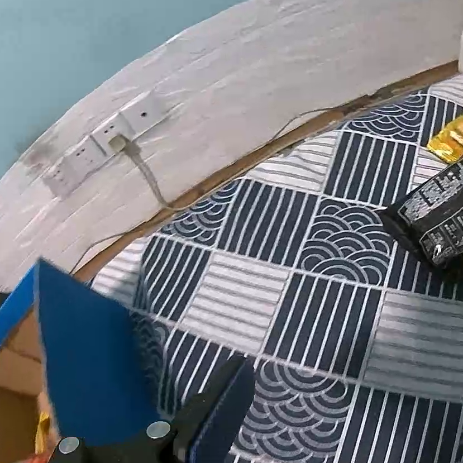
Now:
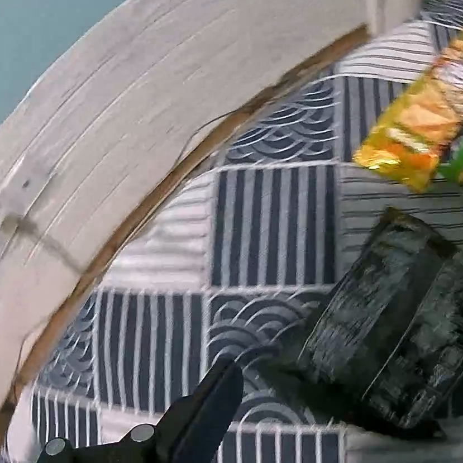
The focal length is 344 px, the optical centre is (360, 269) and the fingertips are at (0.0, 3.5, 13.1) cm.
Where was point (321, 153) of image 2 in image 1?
[409, 137]
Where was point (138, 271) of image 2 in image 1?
[277, 173]
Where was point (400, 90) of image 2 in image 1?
out of view
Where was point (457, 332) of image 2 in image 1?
out of view
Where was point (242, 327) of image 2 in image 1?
[338, 219]
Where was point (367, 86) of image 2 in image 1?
[444, 105]
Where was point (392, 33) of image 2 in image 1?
out of view
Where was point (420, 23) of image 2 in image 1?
out of view
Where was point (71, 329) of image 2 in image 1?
[209, 198]
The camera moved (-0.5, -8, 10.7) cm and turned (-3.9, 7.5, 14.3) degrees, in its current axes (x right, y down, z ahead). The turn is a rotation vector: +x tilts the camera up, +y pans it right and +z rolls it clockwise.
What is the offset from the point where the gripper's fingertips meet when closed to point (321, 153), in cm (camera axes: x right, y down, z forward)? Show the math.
Same point in image 1: (409, 137)
Lens distortion: too large to triangulate
Depth by eye ≈ 19.4 cm
Right of the camera ≈ -2.3 cm
Down from the camera ≈ -6.8 cm
From the fingertips = (right, down, depth) - fingertips = (-2.3, -6.8, 19.4) - (0.0, 3.5, 13.1) = (-2.3, -10.3, 6.3) cm
Between the fingers? no
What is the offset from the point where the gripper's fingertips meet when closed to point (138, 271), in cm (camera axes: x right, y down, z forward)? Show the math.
Same point in image 1: (277, 173)
Lens distortion: significant, but it mostly cancels in the depth
With the camera's turn undone = (277, 173) rotated by (3.9, -7.5, -14.3) degrees = (200, 173)
Shift in y = 173 - 271 = -98 px
Pixels from centre = 173 - 269 = -96 px
Depth = (focal length * move down - pixels from centre * move ahead) / shift = (344 * (-8) - (-96) * 10.7) / (-98) = (-2752 - (-1027.2)) / (-98) = -1724.8 / (-98) = 17.6 cm
Right of the camera ≈ -13.4 cm
Down from the camera ≈ 0.2 cm
From the fingertips = (right, down, depth) - fingertips = (-13.4, 0.2, 17.6) - (0.0, 3.5, 13.1) = (-13.4, -3.3, 4.5) cm
Between the fingers? no
